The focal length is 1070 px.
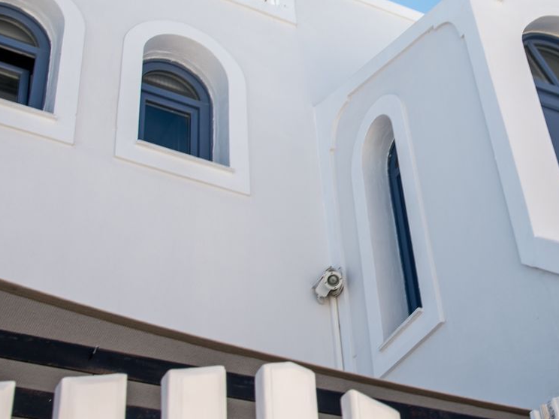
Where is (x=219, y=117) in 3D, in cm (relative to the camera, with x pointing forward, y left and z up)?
(839, 45, 71)

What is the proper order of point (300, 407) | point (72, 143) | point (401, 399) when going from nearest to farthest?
point (300, 407), point (401, 399), point (72, 143)

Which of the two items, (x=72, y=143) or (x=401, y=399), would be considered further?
(x=72, y=143)

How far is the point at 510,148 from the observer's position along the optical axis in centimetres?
622

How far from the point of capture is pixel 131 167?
24.2ft

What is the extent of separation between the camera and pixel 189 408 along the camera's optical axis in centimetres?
236

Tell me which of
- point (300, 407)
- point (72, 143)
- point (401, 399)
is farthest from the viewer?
point (72, 143)

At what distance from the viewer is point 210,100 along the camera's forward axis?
28.2ft

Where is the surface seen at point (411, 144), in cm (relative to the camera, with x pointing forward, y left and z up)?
(727, -90, 44)

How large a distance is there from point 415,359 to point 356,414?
413cm

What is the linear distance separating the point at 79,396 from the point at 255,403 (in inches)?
16.7

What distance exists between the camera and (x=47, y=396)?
2.34m

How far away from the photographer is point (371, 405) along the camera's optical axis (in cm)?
259

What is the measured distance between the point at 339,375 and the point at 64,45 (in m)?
5.12

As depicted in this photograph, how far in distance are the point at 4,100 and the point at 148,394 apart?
4.29 metres

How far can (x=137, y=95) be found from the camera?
780 centimetres

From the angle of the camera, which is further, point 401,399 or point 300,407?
point 401,399

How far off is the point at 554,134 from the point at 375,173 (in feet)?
4.65

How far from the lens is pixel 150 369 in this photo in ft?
8.25

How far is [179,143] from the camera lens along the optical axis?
827cm

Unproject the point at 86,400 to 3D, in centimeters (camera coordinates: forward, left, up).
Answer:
(228, 38, -38)

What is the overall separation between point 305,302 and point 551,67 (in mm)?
2547
